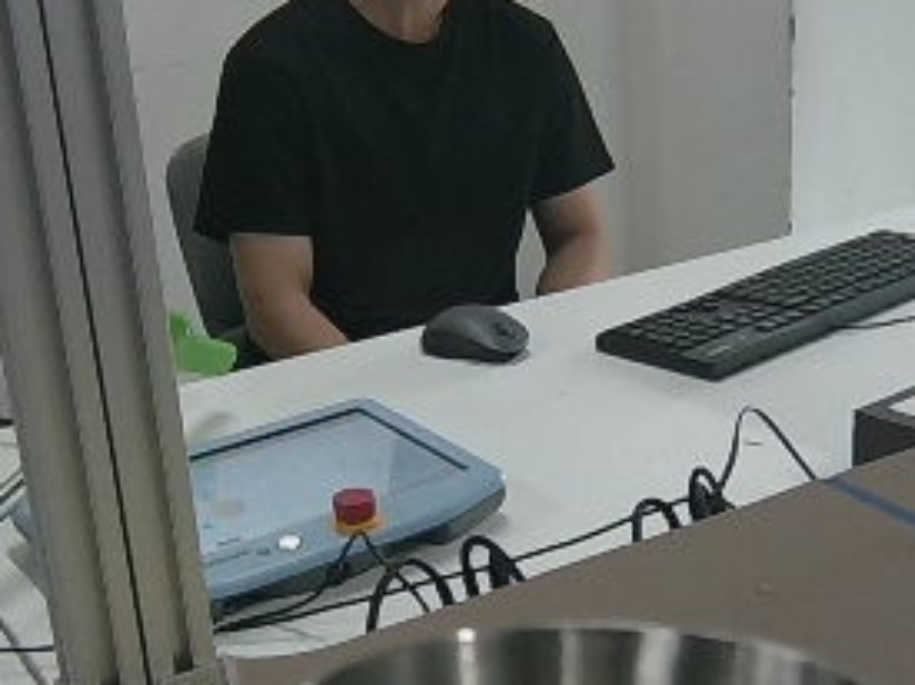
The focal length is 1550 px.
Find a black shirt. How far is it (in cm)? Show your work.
Position in the image: (380, 147)
Edge pixels: (244, 37), (520, 227)
Size in pixels = √((520 − 244)² + (227 − 37)²) = 335 px
Physical size ≈ 40.2 cm
Depth = focal length × physical size ÷ size in pixels = 1550 × 40.2 ÷ 335 = 186.0 cm
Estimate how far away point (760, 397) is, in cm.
126.8
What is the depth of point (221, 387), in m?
1.389
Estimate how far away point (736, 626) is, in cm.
71.7
